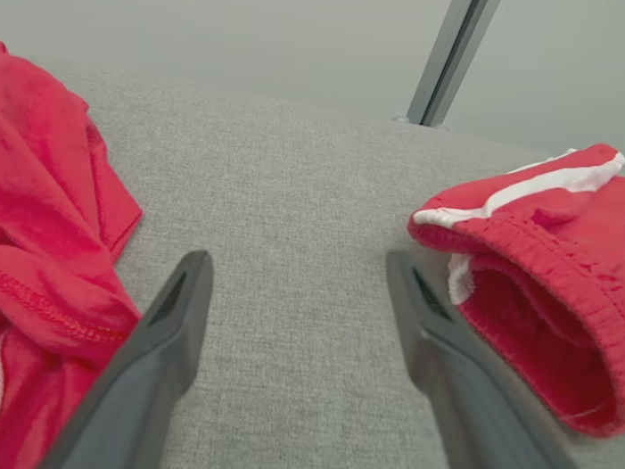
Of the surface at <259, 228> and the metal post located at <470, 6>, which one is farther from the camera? metal post located at <470, 6>
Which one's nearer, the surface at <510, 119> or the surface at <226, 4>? surface at <226, 4>
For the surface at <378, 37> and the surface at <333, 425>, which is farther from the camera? surface at <378, 37>
